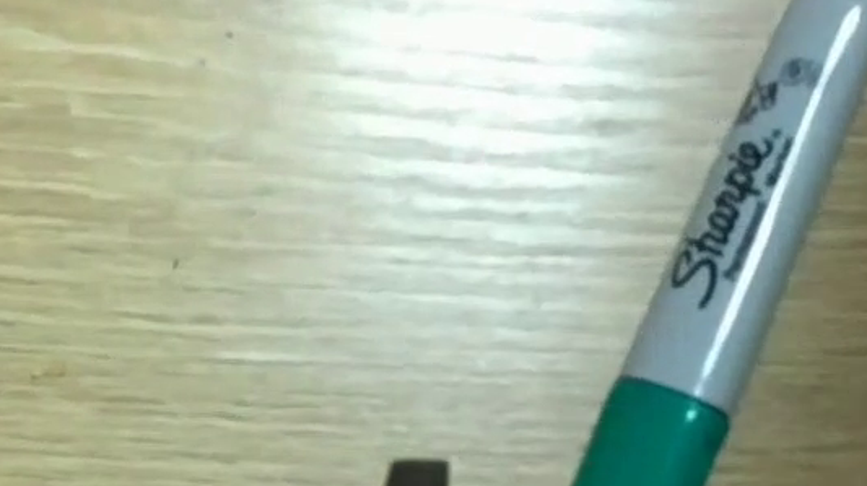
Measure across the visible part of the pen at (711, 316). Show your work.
Physical size ≈ 1.9 cm
Edge pixels: (656, 294), (763, 337)
Apparent size = √((763 − 656)² + (337 − 294)²) = 115 px
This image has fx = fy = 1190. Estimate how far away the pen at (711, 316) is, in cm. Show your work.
Depth = focal length × physical size / apparent size = 1190 × 1.9 / 115 = 19.7 cm
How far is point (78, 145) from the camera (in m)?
0.204
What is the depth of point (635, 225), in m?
0.210
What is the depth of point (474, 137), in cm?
21.0
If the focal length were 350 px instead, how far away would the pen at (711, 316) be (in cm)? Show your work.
Depth = focal length × physical size / apparent size = 350 × 1.9 / 115 = 5.8 cm
